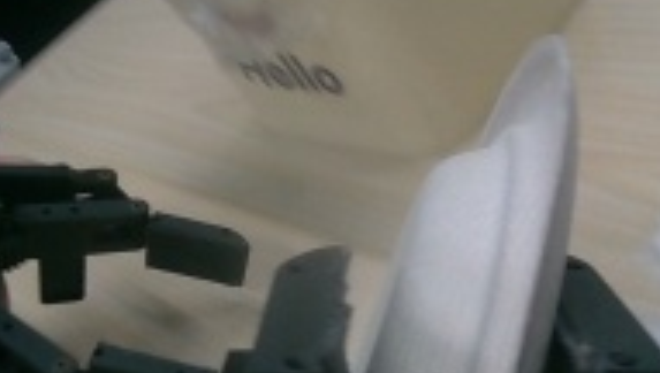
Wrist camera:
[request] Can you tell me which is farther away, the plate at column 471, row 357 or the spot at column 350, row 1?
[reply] The spot at column 350, row 1
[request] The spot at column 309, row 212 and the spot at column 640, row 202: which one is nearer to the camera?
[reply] The spot at column 640, row 202
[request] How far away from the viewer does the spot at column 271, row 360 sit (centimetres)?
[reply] 7.4 centimeters
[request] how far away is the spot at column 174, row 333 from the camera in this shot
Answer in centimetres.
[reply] 32.3 centimeters
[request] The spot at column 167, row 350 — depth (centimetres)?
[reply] 31.8 centimeters
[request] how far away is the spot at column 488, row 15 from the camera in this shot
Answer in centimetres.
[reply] 31.3 centimeters
